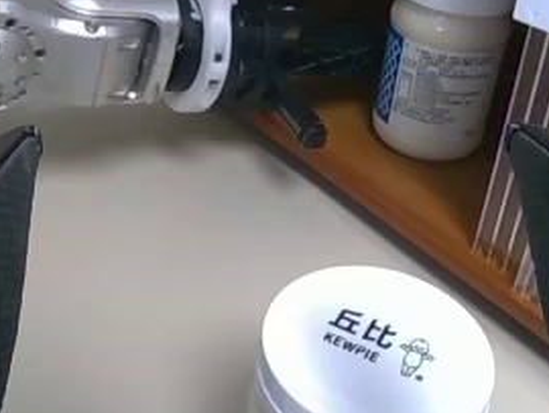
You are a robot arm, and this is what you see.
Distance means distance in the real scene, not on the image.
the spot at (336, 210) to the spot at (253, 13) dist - 10.1 centimeters
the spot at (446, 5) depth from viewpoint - 33.7 centimeters
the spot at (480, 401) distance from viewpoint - 19.0 centimeters
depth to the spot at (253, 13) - 34.4 centimeters
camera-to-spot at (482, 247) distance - 32.8 centimeters
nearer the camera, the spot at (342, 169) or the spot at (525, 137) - the spot at (525, 137)
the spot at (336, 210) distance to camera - 38.2 centimeters
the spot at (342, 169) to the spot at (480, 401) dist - 19.5 centimeters
